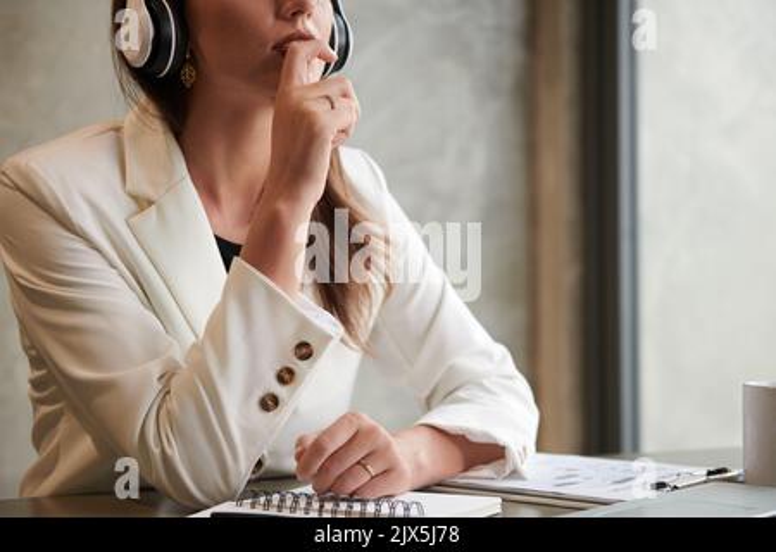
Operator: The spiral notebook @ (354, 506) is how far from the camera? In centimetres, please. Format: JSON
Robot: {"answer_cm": 136.3}
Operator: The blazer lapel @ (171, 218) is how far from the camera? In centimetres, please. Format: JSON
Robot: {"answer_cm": 160.3}
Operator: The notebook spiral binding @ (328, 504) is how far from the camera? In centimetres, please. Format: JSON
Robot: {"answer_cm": 136.6}
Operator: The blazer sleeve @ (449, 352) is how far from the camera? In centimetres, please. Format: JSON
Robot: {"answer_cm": 175.9}
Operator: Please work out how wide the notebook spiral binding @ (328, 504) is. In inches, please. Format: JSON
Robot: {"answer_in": 0.7}
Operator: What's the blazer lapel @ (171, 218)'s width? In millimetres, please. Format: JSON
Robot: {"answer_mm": 67}
